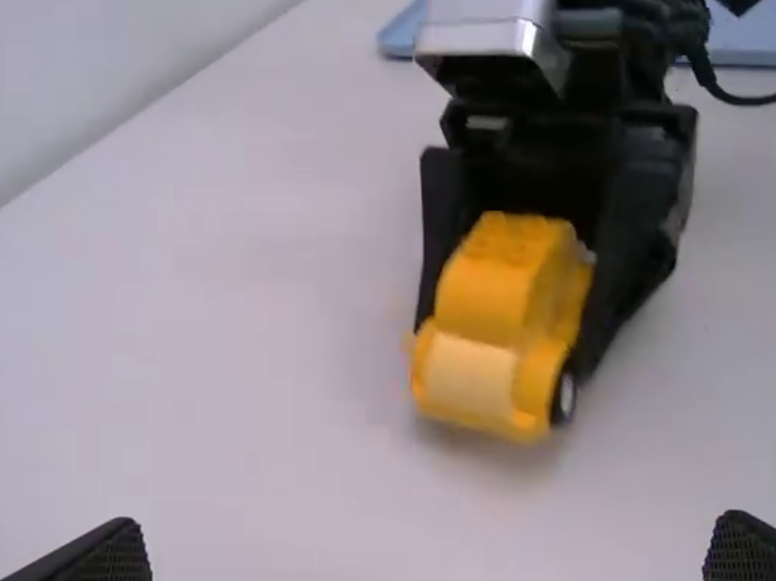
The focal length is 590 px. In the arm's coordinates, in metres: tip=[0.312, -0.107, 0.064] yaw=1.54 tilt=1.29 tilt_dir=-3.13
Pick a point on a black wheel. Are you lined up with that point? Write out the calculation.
Black wheel: at (565, 396)
Where the gripper would land if lowered vertically: below the picture
Gap right in the picture: about 0.038 m
Gap up in the picture: about 0.093 m
Picture right, in the arm's axes = (cos(yaw), sin(yaw)) = (cos(1.54), sin(1.54)) = (0.031, 1.000)
Picture up, in the arm's axes = (-sin(yaw), cos(yaw)) = (-1.000, 0.031)
Move = gap right * picture right + gap up * picture up = 0.038 * (0.031, 1.000) + 0.093 * (-1.000, 0.031) = (-0.092, 0.041) m
New position = tip + move = (0.312, -0.107) + (-0.092, 0.041) = (0.220, -0.066) m
Length of the move = sqrt((-0.092)^2 + 0.041^2) = 0.101 m
Lined up (within 0.02 m)? 0.101 >= 0.02, so no
